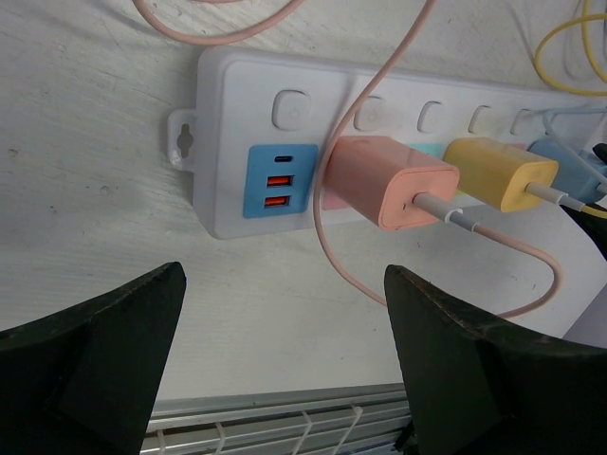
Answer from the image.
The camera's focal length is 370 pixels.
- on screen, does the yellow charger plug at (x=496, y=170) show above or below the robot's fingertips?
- In the photo, the yellow charger plug at (x=496, y=170) is above the robot's fingertips.
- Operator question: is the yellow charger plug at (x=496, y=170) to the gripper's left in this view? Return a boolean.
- false
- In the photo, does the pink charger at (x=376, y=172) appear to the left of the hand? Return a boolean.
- false
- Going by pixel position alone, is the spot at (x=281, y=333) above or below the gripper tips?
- In the picture, the spot at (x=281, y=333) is below the gripper tips.
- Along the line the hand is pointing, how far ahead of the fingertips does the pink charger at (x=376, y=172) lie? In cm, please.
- Along the gripper's pointing direction, the pink charger at (x=376, y=172) lies ahead of the fingertips by 3.0 centimetres.
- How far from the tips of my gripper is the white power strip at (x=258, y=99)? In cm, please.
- From the fingertips, the distance to the white power strip at (x=258, y=99) comes to 6.8 centimetres.
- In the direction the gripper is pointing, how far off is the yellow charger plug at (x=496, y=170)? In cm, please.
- The axial distance from the jaws to the yellow charger plug at (x=496, y=170) is 6.4 centimetres.
